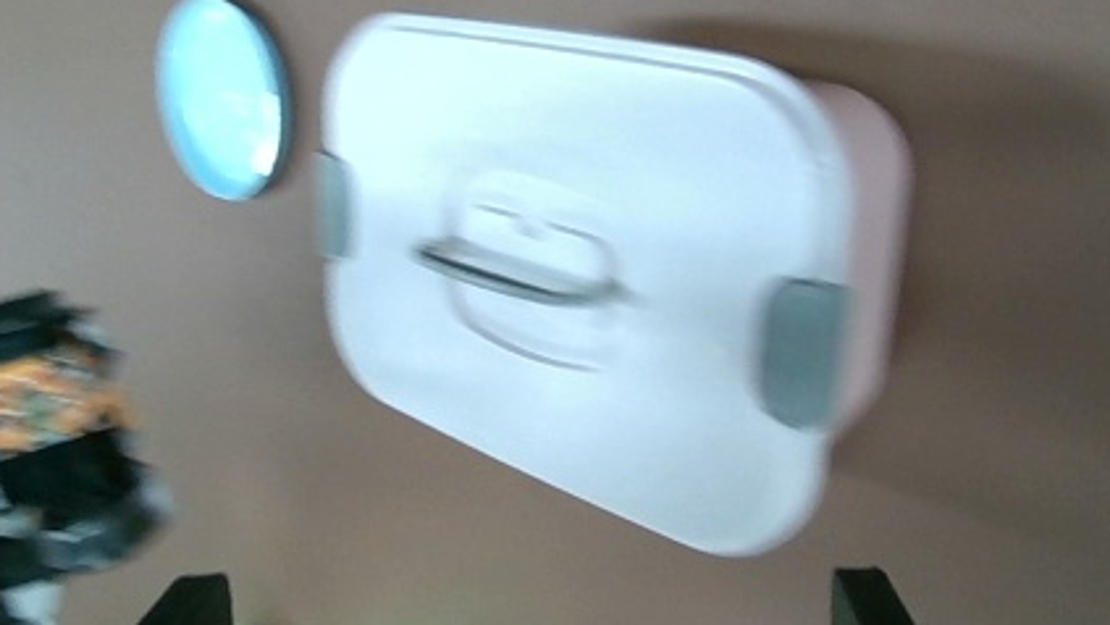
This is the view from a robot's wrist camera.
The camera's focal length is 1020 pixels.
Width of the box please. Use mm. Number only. 233
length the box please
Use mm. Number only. 335
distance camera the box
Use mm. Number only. 500
